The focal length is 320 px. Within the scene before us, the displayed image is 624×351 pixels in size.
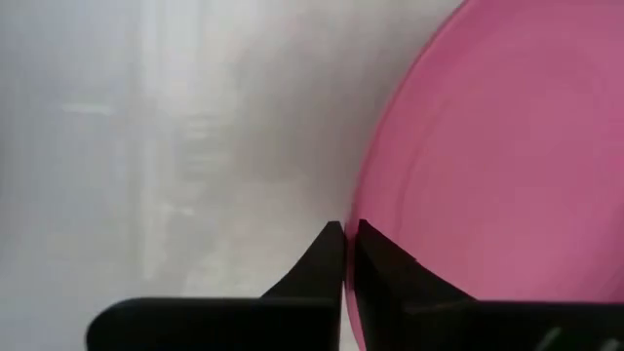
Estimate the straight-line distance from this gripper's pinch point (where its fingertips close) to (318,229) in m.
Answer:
0.060

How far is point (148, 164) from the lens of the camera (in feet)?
0.472

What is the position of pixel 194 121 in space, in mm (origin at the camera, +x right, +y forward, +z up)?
(-54, 142, 26)

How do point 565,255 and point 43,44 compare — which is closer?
point 43,44

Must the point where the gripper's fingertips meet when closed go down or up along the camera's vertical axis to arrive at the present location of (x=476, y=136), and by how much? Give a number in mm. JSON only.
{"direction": "up", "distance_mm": 36}

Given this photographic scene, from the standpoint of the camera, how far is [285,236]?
0.545 ft

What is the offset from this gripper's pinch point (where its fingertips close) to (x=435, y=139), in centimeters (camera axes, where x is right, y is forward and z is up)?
(3.6, 1.2, 3.4)

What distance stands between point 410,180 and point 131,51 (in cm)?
12.6

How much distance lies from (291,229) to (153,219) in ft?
0.221

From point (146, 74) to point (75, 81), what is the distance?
28 millimetres

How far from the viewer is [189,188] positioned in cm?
15.0

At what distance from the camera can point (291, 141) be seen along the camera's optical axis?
152 millimetres

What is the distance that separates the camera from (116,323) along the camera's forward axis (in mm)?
35

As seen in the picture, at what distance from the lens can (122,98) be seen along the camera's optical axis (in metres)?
0.134

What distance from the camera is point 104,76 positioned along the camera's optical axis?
0.130 metres

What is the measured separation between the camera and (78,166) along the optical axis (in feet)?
0.456

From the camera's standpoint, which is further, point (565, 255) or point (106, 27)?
point (565, 255)

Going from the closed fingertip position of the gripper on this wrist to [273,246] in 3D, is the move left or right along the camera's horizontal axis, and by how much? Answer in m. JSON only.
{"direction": "left", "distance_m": 0.032}

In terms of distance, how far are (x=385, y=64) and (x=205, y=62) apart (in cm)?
8.2

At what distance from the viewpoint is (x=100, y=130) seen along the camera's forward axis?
0.136 meters

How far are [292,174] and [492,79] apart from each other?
94 mm

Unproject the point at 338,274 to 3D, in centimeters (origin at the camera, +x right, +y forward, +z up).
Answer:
(0.5, 6.8, -2.1)

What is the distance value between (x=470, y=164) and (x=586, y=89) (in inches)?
2.23

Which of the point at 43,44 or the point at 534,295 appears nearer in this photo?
the point at 43,44

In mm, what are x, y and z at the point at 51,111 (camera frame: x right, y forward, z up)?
(-111, 131, 28)
